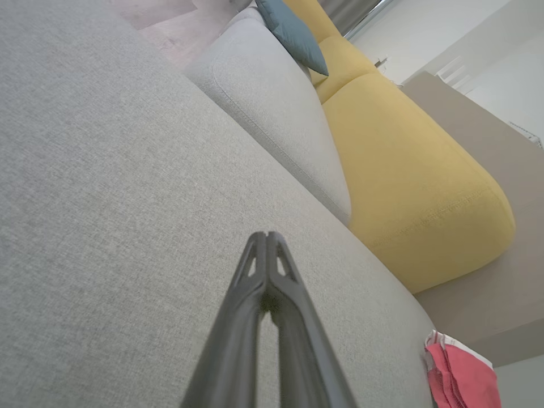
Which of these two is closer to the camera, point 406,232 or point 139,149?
point 139,149

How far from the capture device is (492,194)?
0.682 metres

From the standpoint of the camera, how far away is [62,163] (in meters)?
0.168

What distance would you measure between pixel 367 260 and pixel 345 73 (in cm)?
147.1

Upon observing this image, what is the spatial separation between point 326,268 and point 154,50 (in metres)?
0.367

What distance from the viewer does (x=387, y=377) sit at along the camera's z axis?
321mm

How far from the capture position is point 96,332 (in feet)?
0.446

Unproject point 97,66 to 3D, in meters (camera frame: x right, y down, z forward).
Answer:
(-0.157, -0.125, 0.245)

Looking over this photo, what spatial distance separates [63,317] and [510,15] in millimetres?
2300

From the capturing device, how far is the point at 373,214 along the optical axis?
2.679 ft

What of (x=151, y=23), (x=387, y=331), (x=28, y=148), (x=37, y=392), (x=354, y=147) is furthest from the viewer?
(x=151, y=23)

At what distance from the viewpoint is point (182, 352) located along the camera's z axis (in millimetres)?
163

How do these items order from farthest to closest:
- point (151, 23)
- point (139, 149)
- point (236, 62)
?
1. point (151, 23)
2. point (236, 62)
3. point (139, 149)

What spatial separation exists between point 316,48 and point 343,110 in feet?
1.948

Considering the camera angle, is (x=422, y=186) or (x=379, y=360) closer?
(x=379, y=360)

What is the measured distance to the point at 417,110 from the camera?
107.6cm

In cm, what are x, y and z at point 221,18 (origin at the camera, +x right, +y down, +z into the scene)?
(-43.6, -159.6, 240.2)

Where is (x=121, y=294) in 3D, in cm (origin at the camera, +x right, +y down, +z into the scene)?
(-8.7, 5.2, 15.4)

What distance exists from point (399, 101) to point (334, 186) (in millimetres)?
655

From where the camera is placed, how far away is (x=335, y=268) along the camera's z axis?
36.9 cm

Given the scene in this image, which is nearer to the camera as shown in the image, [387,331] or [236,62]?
[387,331]

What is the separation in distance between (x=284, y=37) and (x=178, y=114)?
1.425 m

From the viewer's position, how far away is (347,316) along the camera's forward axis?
324 mm
